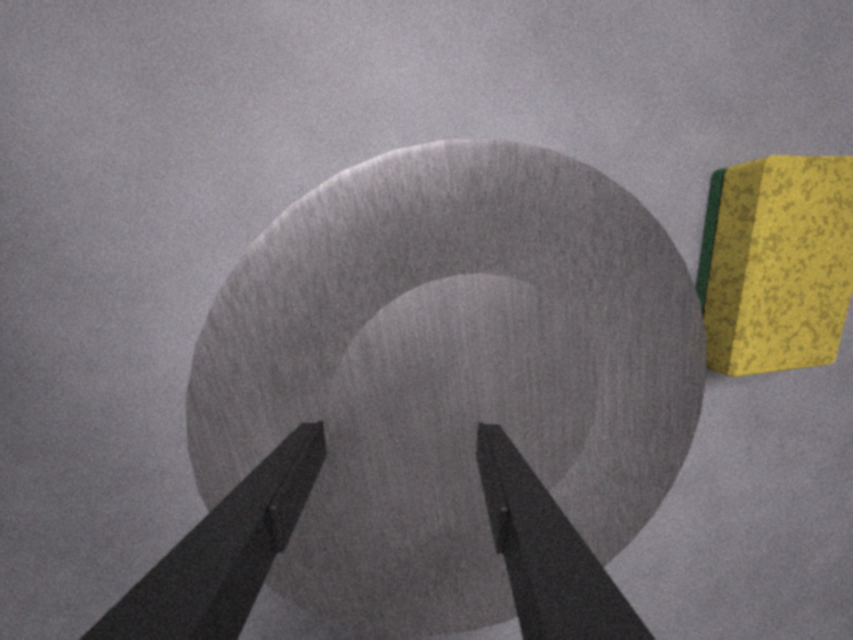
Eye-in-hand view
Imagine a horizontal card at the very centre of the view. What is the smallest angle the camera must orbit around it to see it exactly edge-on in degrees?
75
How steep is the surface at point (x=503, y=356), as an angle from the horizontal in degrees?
0
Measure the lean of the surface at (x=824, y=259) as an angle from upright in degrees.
90
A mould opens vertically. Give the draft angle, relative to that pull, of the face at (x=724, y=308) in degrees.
0
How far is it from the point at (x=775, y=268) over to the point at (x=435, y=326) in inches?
6.8
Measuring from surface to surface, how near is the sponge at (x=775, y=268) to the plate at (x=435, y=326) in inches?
0.2
